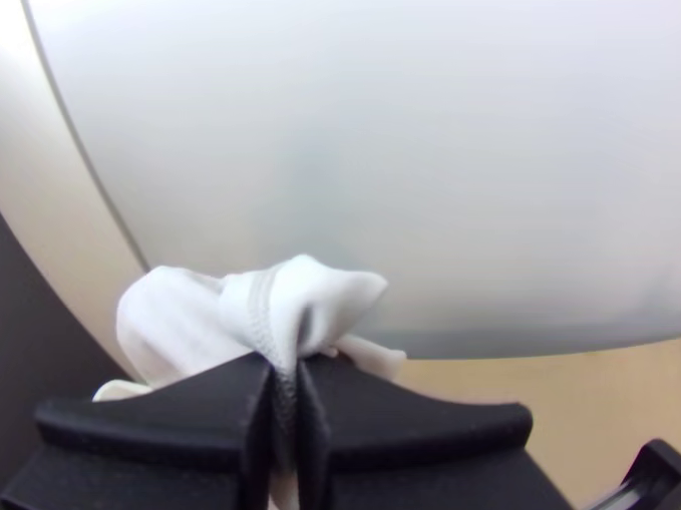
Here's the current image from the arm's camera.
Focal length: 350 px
Q: distance between the surface at column 6, row 206 and the surface at column 293, row 230 (m)? -> about 0.927 meters
Out of the surface at column 74, row 55 and the surface at column 108, row 156, which is closer in? -> the surface at column 74, row 55
I need to know which is nearer the camera, the surface at column 461, row 122 or the surface at column 6, row 206. -> the surface at column 461, row 122
What's the camera depth reading for the surface at column 293, row 230 (m)? -> about 0.600 meters
the surface at column 85, row 184 vs the surface at column 101, row 286, which is further away -> the surface at column 101, row 286
